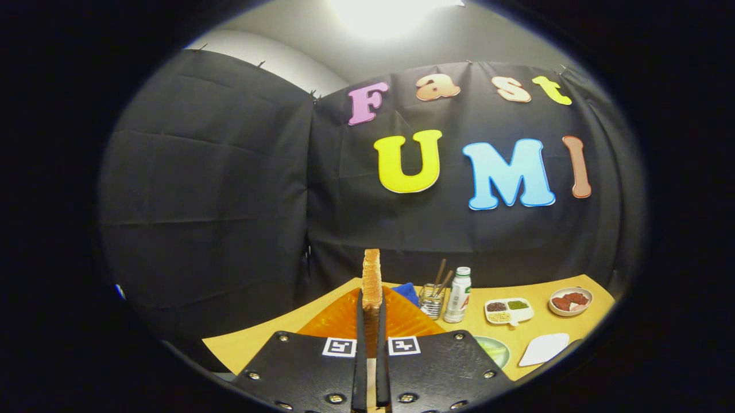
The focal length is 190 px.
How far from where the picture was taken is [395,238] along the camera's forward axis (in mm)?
808

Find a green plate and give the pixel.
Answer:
[495,350]

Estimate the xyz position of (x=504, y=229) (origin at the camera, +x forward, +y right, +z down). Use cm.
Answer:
(58.2, 49.2, 6.7)

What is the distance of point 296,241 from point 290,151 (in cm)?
61.9

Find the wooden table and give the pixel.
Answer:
[252, 343]

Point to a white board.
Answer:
(544, 348)

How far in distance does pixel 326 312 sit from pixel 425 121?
910 millimetres

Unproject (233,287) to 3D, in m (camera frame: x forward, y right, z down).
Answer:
(0.626, -0.654, 0.393)

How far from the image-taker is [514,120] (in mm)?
534

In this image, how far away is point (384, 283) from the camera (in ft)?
2.66

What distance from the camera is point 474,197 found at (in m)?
0.65

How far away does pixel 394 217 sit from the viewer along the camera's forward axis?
816 mm

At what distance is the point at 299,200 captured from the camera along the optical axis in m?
1.06

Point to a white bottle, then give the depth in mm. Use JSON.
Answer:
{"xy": [459, 295], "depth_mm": 410}

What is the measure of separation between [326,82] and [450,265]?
2004 mm

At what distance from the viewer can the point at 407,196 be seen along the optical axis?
2.600ft

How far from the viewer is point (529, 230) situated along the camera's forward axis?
1.730 ft

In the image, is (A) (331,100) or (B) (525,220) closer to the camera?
(B) (525,220)

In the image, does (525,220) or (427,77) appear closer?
(525,220)

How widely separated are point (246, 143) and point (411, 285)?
104.3 centimetres

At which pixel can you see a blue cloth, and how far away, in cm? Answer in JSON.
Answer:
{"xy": [409, 292], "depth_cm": 53.7}

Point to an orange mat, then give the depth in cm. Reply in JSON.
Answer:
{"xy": [339, 318], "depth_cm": 8.9}

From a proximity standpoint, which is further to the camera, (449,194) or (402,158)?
(402,158)
